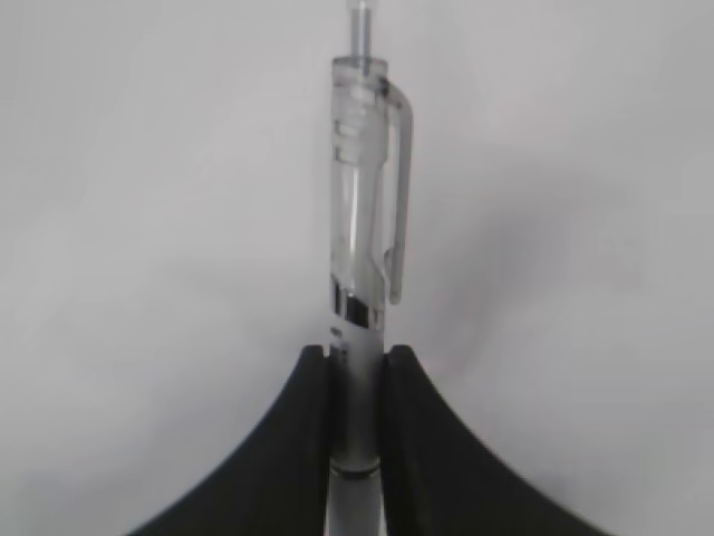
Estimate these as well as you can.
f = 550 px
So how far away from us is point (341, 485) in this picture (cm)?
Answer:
11.1
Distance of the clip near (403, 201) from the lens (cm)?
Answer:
14.6
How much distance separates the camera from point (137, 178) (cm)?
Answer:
15.2
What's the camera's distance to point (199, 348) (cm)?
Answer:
15.6
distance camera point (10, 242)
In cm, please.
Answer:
15.9
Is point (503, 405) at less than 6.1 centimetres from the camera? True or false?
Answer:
false
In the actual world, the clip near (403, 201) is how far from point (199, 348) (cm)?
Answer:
7.1
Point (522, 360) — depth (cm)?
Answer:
14.7
